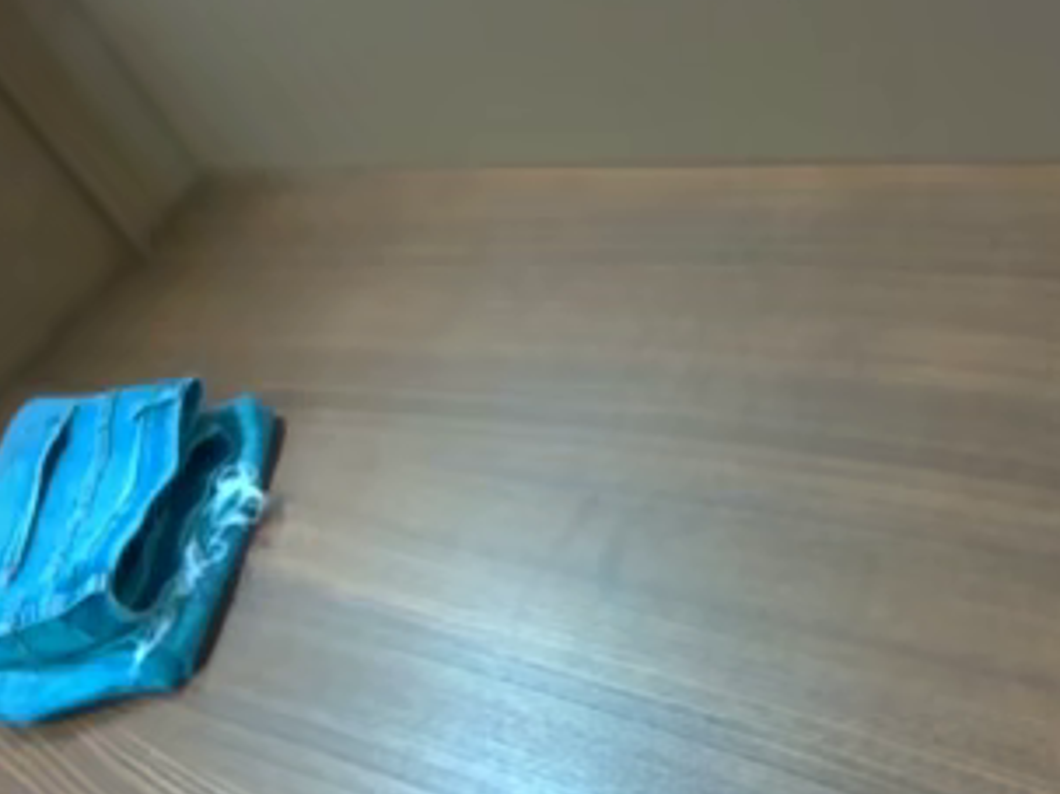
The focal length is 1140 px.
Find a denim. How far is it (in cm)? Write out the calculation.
Pixel: (64, 617)
Edges: (12, 722), (184, 378)
Size in the image = √((184 − 12)² + (722 − 378)²) = 385 px
Real size ≈ 23.2 cm
Distance from the camera = focal length × real size ÷ size in the image = 1140 × 23.2 ÷ 385 = 68.7 cm
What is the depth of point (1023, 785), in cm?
44.1
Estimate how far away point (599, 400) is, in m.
0.68
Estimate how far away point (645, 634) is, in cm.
55.7
